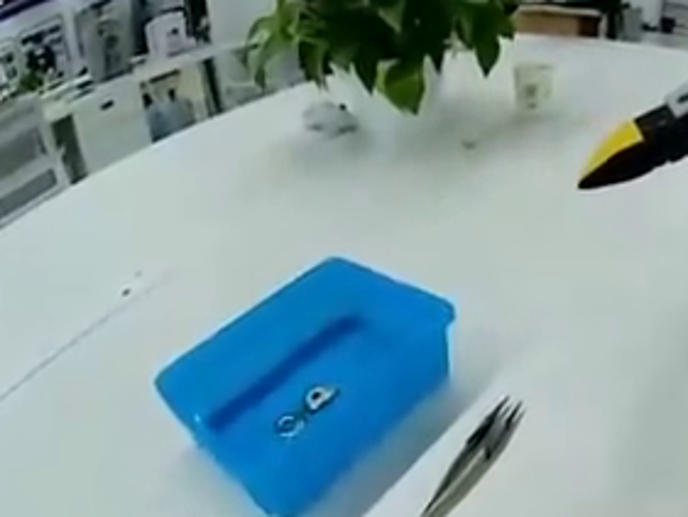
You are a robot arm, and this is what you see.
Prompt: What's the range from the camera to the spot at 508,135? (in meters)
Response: Depth: 0.720 m.

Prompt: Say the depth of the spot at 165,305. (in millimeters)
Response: Depth: 495 mm.

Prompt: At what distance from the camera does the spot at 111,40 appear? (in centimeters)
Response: Around 273.3 cm.

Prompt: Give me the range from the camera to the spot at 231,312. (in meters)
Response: Roughly 0.460 m.

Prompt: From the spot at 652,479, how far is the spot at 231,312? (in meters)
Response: Around 0.364 m, point to point.

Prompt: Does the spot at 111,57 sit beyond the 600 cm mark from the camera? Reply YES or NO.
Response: NO

